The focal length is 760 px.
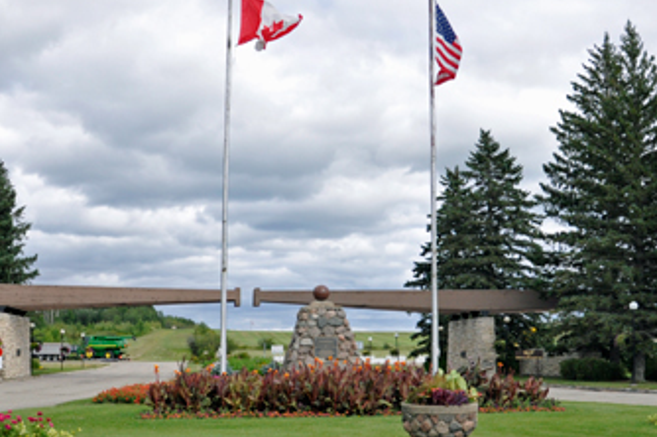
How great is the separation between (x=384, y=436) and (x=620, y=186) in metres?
24.4

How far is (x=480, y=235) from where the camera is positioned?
120ft

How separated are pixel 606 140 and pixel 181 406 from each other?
23921 mm

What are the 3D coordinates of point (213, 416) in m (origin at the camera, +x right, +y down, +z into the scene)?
(-2.33, 4.01, 15.27)

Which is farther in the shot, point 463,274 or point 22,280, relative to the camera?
point 22,280

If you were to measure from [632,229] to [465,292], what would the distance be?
296 inches

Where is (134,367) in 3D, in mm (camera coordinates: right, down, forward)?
(-11808, 9081, 46205)

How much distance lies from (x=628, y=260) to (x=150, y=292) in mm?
19669

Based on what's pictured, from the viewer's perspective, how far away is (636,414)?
15.6 metres

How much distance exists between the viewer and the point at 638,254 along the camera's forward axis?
31.3 meters

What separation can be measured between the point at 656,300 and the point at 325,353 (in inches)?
677

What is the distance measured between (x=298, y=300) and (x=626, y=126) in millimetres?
16670

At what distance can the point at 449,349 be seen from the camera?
33795mm

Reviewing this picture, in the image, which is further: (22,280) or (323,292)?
(22,280)

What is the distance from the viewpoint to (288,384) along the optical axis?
15995mm

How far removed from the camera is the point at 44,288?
32.1 metres

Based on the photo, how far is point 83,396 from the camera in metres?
22.3

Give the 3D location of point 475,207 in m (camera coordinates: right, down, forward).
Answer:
(7.04, -0.49, 36.66)

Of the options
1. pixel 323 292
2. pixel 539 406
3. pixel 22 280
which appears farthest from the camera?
pixel 22 280

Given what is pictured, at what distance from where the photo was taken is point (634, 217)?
3067cm

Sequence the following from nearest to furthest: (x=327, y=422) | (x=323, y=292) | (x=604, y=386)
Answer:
(x=327, y=422) → (x=323, y=292) → (x=604, y=386)

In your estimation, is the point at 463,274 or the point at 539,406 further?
the point at 463,274

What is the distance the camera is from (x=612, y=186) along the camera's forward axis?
31.4 metres
